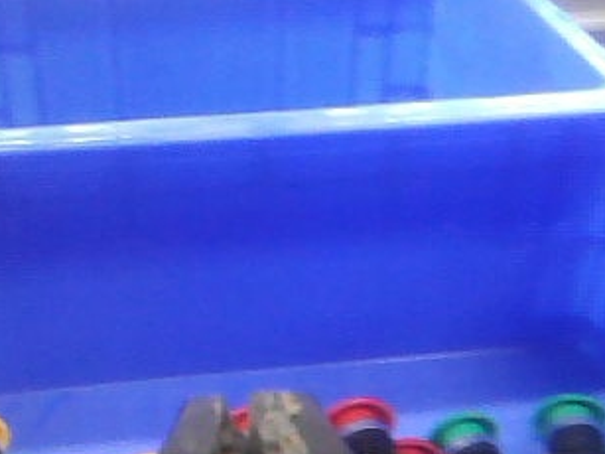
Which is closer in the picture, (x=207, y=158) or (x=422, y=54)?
(x=207, y=158)

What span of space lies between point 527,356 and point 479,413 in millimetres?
100

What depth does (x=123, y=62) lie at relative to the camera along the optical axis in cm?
77.9

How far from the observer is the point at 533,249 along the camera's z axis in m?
0.55

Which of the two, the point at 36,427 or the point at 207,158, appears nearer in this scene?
the point at 207,158

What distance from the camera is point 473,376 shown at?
0.57 m

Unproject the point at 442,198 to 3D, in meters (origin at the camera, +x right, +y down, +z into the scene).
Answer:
(0.074, -0.015, 0.520)

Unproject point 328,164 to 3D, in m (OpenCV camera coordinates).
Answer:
(0.013, -0.032, 0.495)

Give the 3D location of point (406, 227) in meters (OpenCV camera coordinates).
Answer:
(0.056, 0.001, 0.526)

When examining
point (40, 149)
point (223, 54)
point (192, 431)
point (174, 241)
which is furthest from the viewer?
point (223, 54)

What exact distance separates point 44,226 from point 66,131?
0.162 ft

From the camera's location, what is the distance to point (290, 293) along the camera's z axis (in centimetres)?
53.5

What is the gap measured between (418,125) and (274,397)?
0.39 metres

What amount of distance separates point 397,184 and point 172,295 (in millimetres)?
134

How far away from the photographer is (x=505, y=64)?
0.67 m

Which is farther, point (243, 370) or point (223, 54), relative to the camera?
point (223, 54)

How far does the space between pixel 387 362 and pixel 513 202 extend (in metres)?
0.12

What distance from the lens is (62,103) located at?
31.04 inches

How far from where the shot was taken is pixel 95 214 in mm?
485

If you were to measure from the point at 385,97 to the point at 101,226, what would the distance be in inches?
15.71

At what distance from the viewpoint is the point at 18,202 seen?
473mm

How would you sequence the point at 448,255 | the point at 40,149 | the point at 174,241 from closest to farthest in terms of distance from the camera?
1. the point at 40,149
2. the point at 174,241
3. the point at 448,255

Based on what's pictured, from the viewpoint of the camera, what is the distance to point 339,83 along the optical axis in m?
0.82
